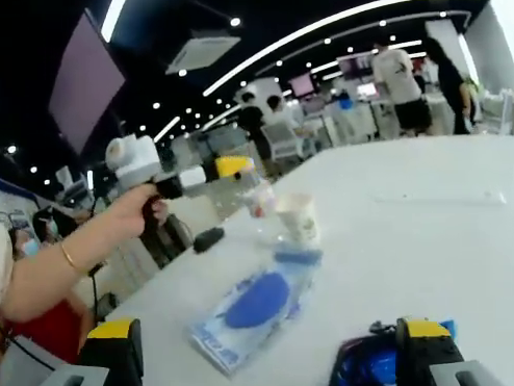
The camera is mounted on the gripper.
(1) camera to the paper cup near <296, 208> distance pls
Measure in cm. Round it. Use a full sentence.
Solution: The camera sees the paper cup near <296, 208> at a depth of 38 centimetres.
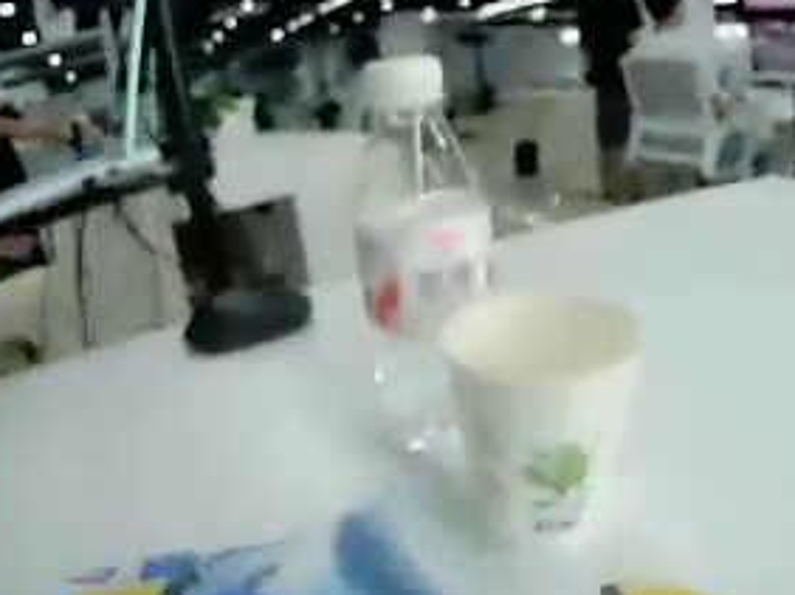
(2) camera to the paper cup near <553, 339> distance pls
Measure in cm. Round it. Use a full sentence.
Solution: The camera sees the paper cup near <553, 339> at a depth of 21 centimetres.
